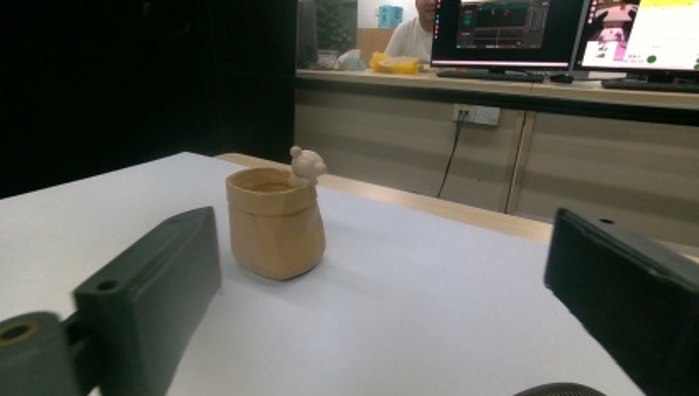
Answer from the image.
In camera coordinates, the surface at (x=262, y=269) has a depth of 29.8 cm.
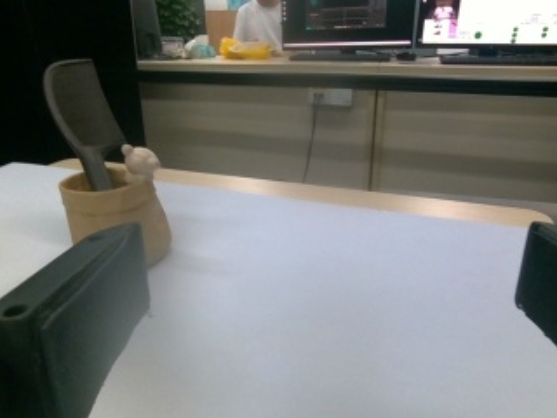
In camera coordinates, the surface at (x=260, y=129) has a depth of 166.7 cm.
